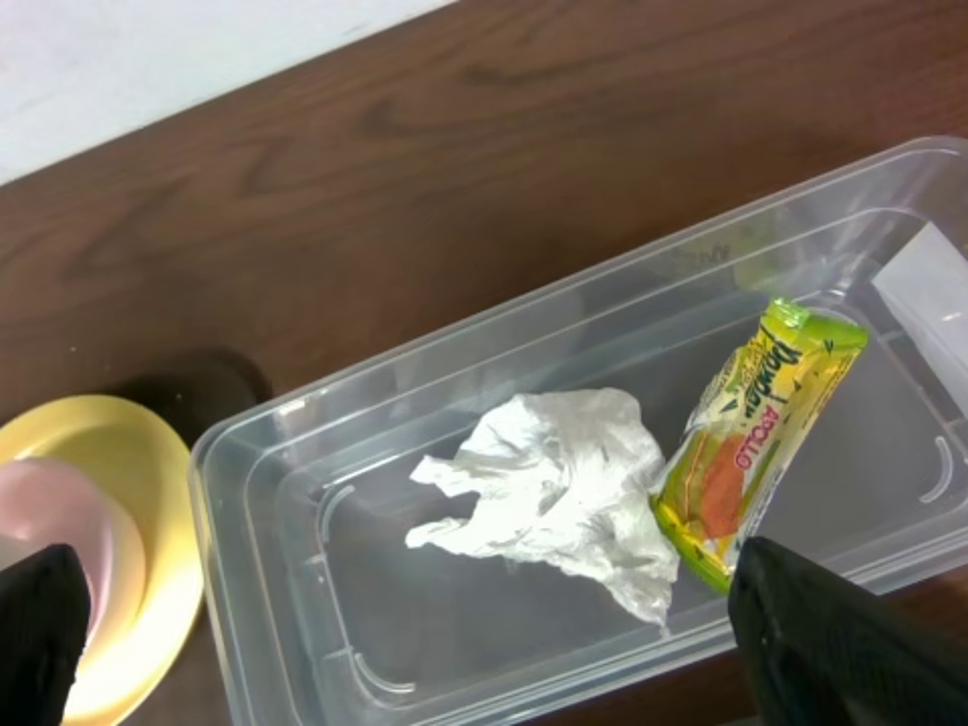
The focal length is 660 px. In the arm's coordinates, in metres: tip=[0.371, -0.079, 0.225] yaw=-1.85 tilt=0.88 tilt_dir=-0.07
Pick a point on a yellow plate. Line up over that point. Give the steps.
Yellow plate: at (93, 432)
Going straight down, the gripper lands at: (519, 640)
Gap right in the picture ≈ -0.237 m
Gap up in the picture ≈ 0.111 m
Picture right, in the arm's axes = (cos(yaw), sin(yaw)) = (cos(-1.85), sin(-1.85)) = (-0.276, -0.961)
Picture up, in the arm's axes = (-sin(yaw), cos(yaw)) = (0.961, -0.276)
Move = gap right · picture right + gap up · picture up = -0.237 · (-0.276, -0.961) + 0.111 · (0.961, -0.276) = (0.172, 0.197) m
Goal = tip + move = (0.371, -0.079) + (0.172, 0.197) = (0.543, 0.118) m
Length of the move = √(0.172² + 0.197²) = 0.262 m
Already lined up (within 0.02 m)? 0.262 ≥ 0.02, so no
